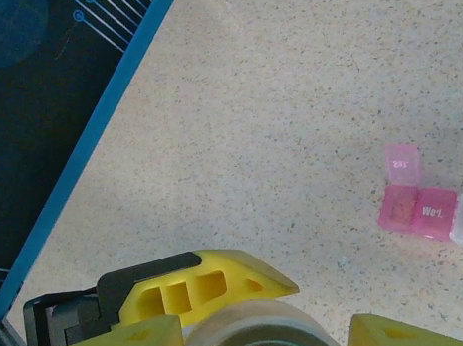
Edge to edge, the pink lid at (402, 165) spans 2.6 cm.
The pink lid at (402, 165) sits 31.6 cm from the camera.
